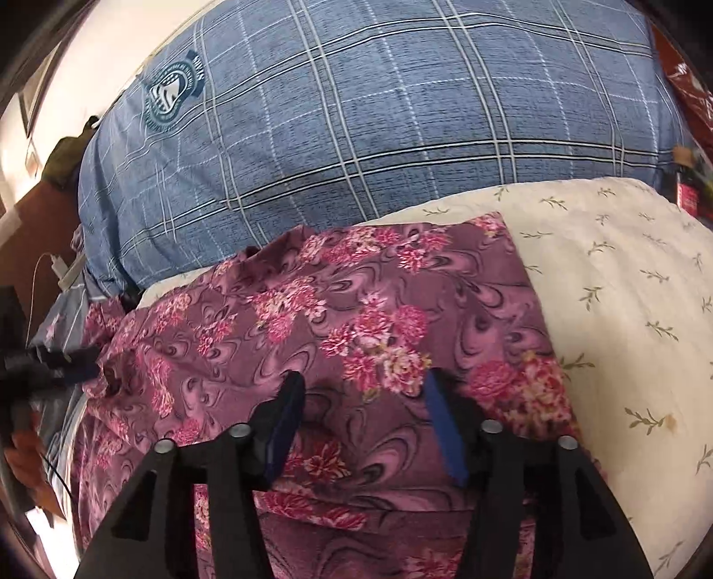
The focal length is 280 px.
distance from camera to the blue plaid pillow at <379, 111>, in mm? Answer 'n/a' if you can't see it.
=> 219 mm
